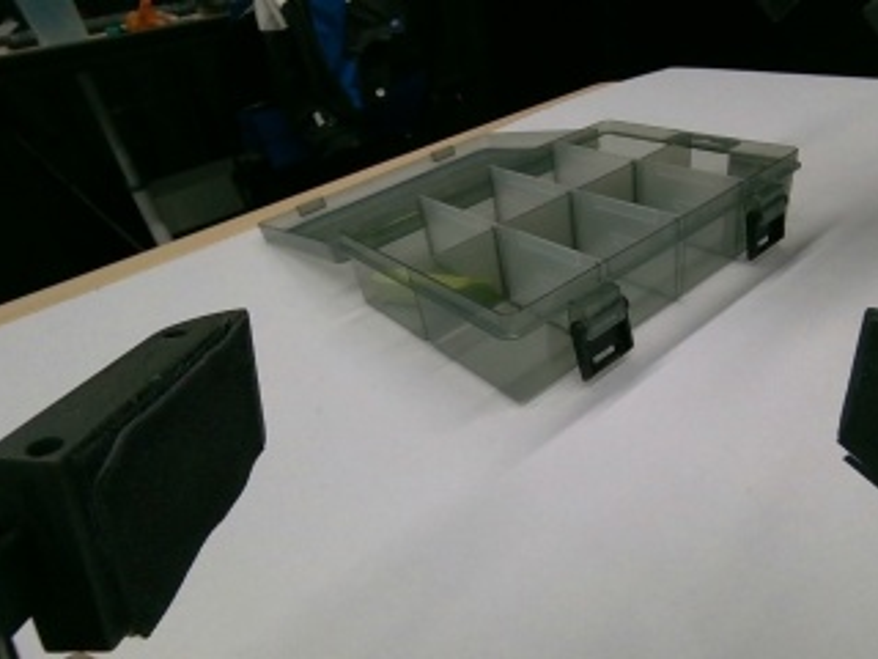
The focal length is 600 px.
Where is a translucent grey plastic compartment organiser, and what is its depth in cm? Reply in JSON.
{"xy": [525, 243], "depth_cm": 25.8}
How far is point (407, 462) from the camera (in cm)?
21.2
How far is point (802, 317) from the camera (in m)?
0.26
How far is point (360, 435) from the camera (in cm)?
22.7
